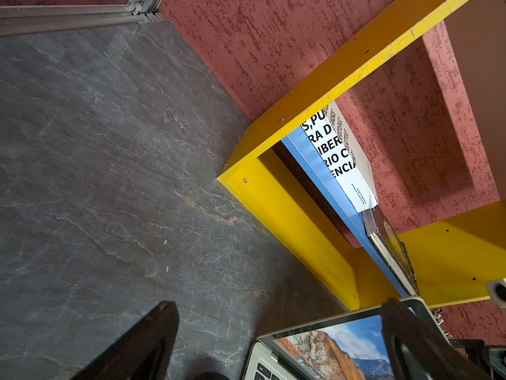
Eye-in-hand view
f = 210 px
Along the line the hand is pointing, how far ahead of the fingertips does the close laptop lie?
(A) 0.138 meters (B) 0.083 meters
(B) 0.083 meters
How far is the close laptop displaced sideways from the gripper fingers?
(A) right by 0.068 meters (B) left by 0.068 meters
(A) right by 0.068 meters
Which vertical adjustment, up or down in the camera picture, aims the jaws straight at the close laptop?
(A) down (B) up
(A) down
